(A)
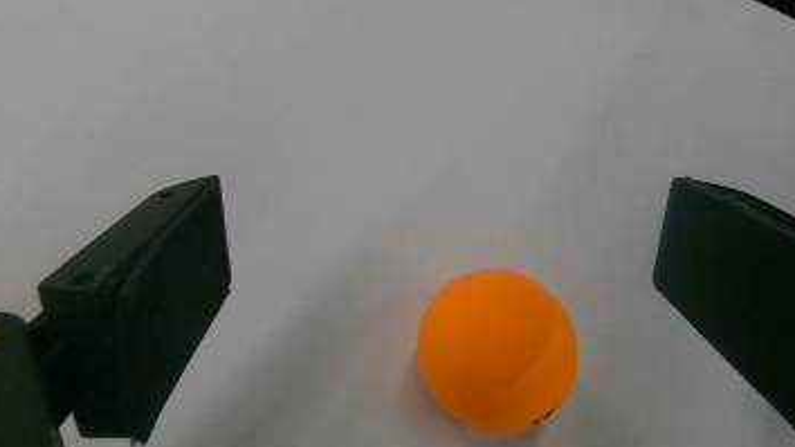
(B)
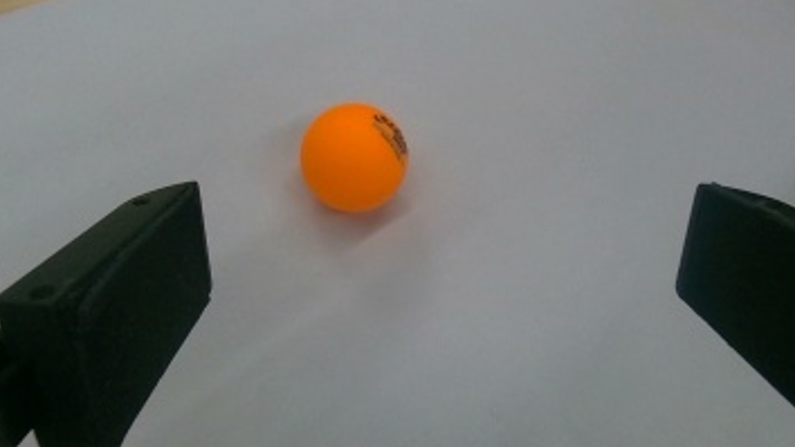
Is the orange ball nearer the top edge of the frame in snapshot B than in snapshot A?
yes
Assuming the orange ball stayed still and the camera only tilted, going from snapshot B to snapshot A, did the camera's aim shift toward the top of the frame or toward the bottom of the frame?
toward the top of the frame
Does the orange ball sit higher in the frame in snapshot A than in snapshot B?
no
